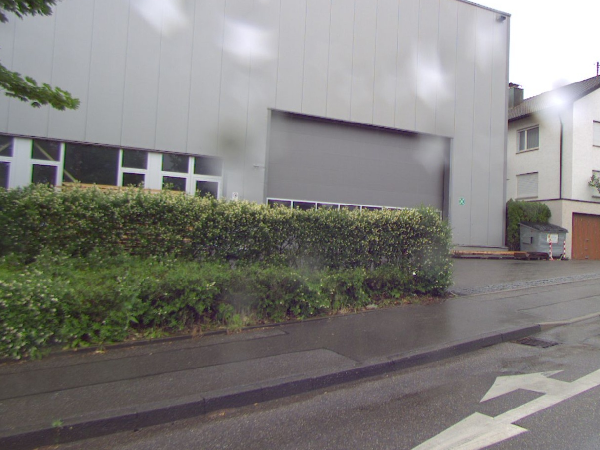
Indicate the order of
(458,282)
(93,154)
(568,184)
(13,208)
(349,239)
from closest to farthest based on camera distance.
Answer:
1. (13,208)
2. (349,239)
3. (458,282)
4. (93,154)
5. (568,184)

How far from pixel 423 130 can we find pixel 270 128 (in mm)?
6414

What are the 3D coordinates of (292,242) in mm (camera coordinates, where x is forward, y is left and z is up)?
(8625, 115, -300)

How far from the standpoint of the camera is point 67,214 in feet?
23.5

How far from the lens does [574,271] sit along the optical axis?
1345 cm

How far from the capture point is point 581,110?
2513 cm

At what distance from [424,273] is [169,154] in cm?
1087

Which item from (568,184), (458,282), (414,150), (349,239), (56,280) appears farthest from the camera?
(568,184)

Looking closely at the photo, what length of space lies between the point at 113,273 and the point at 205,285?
3.75 feet

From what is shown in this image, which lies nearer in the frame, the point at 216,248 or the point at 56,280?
the point at 56,280

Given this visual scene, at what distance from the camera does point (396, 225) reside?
8.55 meters

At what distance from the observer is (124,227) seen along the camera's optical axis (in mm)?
7496

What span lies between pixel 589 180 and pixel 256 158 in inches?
746

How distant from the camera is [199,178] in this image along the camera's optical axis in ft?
56.1

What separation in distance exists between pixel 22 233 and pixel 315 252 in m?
4.17

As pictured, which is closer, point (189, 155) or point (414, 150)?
point (189, 155)

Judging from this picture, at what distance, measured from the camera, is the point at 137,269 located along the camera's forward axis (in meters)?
6.64

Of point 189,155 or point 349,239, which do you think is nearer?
point 349,239

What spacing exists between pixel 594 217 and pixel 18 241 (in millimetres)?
23475

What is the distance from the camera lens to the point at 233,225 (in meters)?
7.76

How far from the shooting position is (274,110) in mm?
18337

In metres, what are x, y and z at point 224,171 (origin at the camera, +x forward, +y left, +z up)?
(17.29, 2.55, 1.79)

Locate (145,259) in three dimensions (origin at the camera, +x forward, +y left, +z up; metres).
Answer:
(7.30, 2.18, -0.47)
